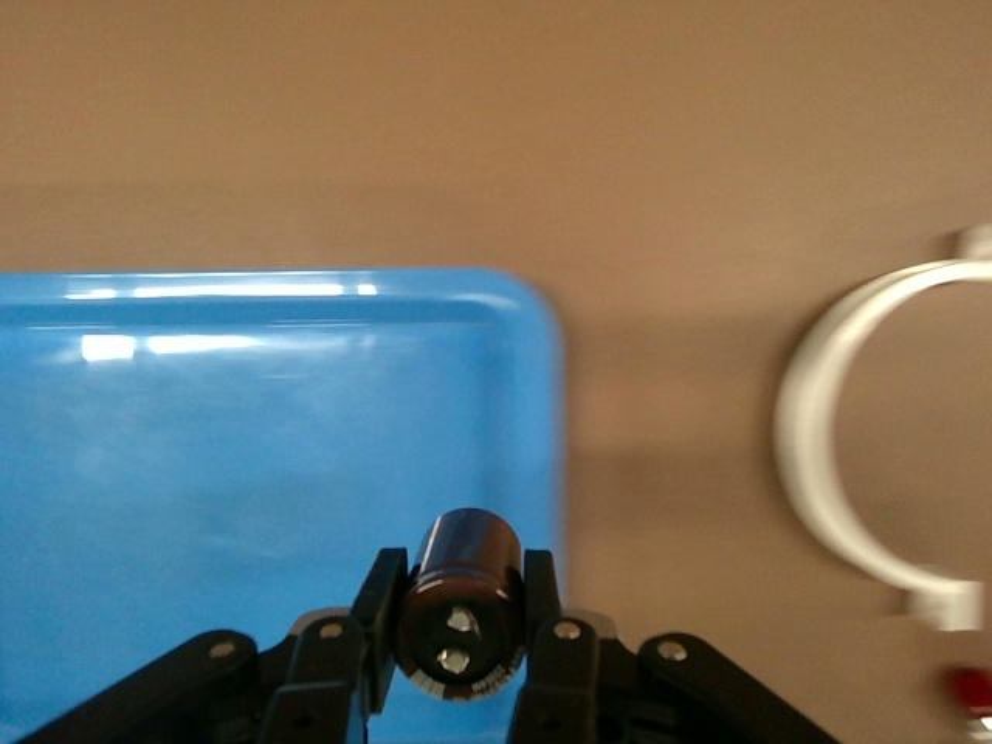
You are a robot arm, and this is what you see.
1. camera to the capacitor located at (462, 597) distance pls
A: 7 cm B: 13 cm
B
2. How much jaw opening does the capacitor located at (462, 597) require? Round it.
3 cm
